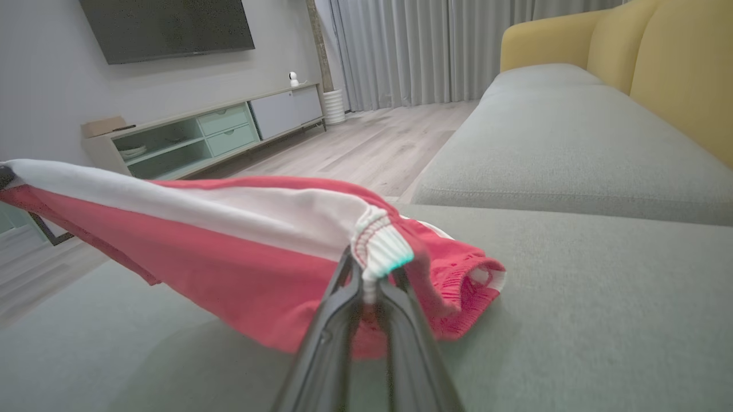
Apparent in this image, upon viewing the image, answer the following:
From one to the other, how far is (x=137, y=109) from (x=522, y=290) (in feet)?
8.26

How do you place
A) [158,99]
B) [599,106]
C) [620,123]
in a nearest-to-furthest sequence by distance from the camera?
[620,123]
[599,106]
[158,99]

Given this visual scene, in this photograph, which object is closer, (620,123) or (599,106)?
(620,123)

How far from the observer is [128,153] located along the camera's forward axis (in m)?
1.68

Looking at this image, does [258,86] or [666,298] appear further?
[258,86]

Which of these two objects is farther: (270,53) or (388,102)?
(388,102)

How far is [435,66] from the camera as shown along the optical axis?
3.35 metres

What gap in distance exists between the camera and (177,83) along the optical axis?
2.08 meters

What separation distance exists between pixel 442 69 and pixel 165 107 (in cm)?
289.5

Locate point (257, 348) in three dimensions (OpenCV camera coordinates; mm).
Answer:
(-94, 103, 240)

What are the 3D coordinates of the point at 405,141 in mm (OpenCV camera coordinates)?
(303, -696, 2231)

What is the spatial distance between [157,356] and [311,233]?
0.25 metres

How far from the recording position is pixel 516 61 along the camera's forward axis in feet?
7.43

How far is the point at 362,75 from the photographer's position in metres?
3.82

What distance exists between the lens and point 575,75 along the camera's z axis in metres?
1.42

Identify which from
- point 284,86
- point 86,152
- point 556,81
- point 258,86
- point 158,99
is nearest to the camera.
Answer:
point 556,81

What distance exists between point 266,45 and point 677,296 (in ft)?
11.00

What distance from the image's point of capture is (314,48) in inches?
128.54

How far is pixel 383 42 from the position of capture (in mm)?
3486

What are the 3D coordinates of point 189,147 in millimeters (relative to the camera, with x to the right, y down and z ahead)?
(-1287, -593, 2027)

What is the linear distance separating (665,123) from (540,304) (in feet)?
2.55

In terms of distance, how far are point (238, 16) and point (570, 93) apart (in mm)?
2652

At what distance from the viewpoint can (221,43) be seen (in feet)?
7.43
